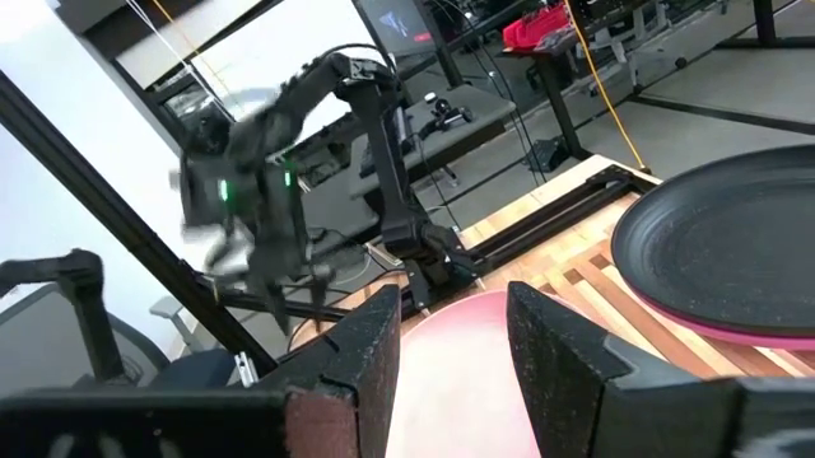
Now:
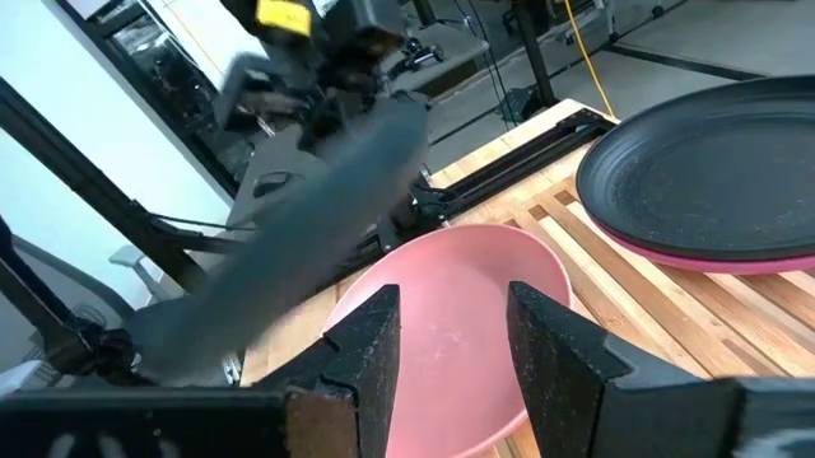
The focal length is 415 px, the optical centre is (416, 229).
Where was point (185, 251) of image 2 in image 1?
[226, 308]
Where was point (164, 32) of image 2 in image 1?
[210, 96]
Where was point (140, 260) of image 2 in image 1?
[179, 311]
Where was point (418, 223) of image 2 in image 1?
[450, 280]
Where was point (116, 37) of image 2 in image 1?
[168, 103]
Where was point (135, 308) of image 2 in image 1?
[171, 359]
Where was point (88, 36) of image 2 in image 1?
[144, 103]
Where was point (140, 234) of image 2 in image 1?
[185, 292]
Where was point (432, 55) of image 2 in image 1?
[461, 116]
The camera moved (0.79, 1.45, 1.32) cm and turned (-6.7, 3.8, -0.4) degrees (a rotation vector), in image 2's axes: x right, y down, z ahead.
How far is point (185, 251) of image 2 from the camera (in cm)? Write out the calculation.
Same point in image 1: (226, 308)
Lens distortion: small
With the camera's turn undone = (226, 308) rotated by (6.7, -3.8, 0.4) degrees = (194, 259)
Shift in x = 194 - 185 = 9 px, too small to triangulate
Depth ~ 69.0 cm
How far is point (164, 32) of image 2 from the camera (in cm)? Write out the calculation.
Same point in image 1: (210, 96)
Lens distortion: small
With the camera's turn undone = (210, 96) rotated by (6.7, -3.8, 0.4) degrees = (165, 32)
Shift in x = 165 - 164 = 1 px, too small to triangulate
Depth ~ 311.6 cm
